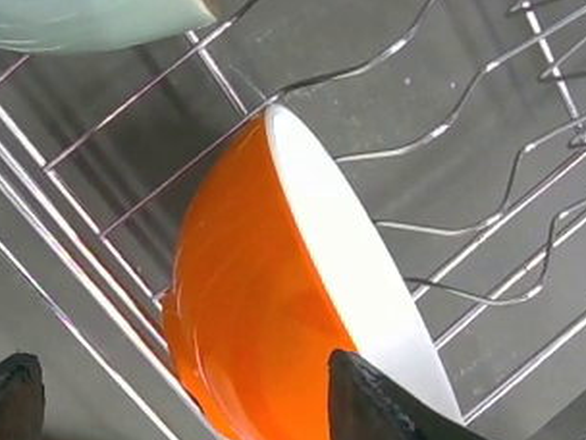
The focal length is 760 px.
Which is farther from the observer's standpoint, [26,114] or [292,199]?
[26,114]

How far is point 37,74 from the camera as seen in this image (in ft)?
0.799

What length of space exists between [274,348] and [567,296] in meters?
0.223

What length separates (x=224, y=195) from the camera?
206 millimetres

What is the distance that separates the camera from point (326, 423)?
0.190 meters

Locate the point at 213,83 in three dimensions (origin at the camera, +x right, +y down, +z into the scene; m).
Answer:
(-0.029, -0.048, 0.271)

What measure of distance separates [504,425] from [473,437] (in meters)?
0.290

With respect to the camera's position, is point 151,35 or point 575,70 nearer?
point 151,35

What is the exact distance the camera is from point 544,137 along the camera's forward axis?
1.119 ft

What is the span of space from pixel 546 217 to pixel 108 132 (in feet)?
0.658

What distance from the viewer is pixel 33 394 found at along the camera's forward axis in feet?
0.440

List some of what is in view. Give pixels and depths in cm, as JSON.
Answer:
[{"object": "orange cup", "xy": [274, 303], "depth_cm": 18.7}]

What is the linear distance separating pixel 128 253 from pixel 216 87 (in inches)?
2.66

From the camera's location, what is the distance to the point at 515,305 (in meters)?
0.357

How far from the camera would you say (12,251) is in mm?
251

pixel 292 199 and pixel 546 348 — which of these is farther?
pixel 546 348

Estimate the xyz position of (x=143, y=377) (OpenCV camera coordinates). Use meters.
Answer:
(-0.058, 0.061, 0.284)

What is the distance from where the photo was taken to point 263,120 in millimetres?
208
